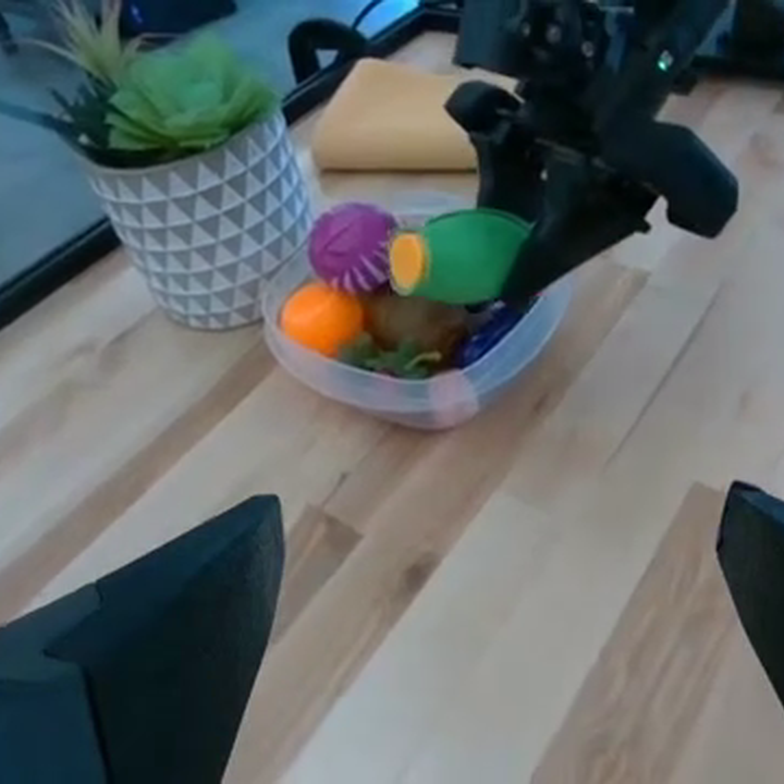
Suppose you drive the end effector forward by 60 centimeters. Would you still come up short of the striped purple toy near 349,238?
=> No.
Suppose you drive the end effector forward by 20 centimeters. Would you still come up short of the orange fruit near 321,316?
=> Yes.
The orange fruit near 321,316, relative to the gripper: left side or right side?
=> left
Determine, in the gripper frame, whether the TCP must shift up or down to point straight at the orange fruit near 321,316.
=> down
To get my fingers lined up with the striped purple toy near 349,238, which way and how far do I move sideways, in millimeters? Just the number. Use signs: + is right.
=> -58
